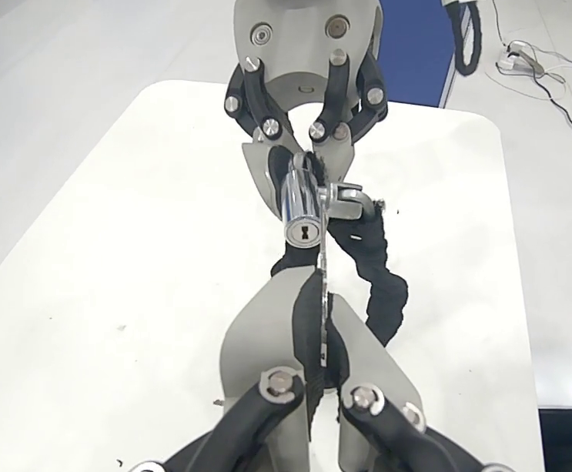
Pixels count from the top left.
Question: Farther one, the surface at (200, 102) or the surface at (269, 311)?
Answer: surface at (200, 102)

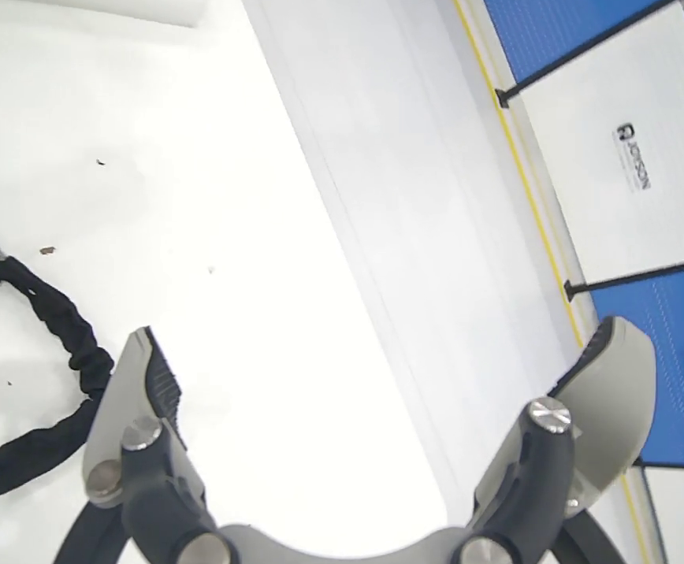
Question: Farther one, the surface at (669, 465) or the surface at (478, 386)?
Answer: surface at (669, 465)

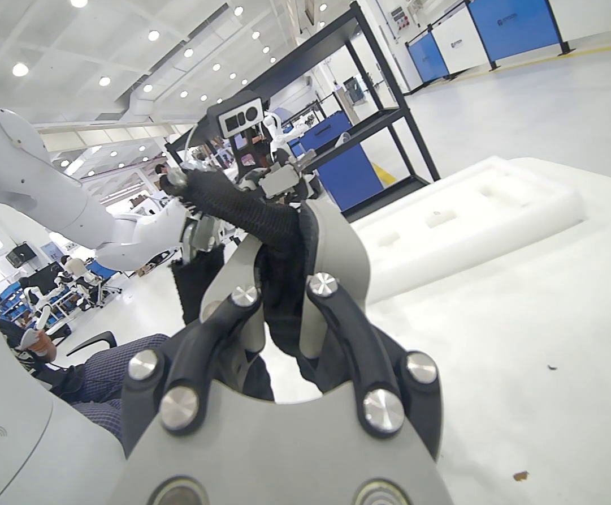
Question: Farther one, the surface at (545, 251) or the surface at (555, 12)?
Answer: surface at (555, 12)

